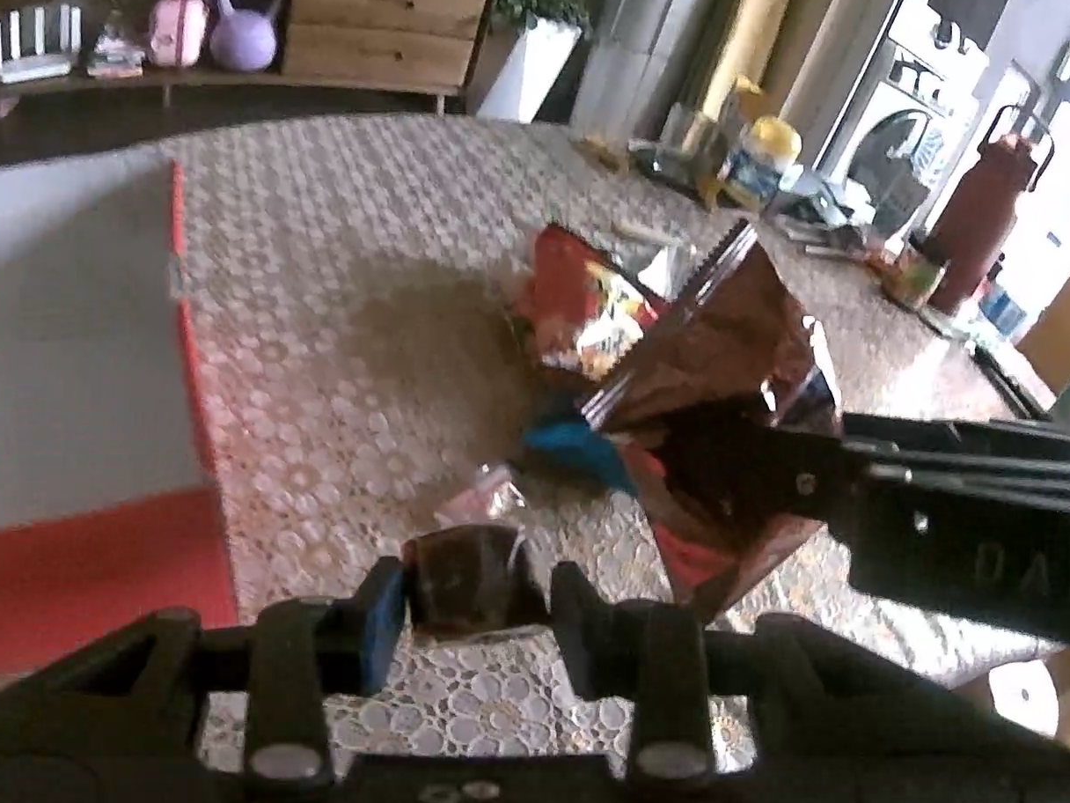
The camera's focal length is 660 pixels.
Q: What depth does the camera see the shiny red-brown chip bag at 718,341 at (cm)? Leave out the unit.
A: 15.5
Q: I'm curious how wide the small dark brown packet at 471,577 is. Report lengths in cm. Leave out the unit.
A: 2.6
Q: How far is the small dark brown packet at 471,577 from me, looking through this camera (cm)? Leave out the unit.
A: 13.2
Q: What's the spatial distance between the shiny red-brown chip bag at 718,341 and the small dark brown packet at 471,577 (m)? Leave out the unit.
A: 0.083
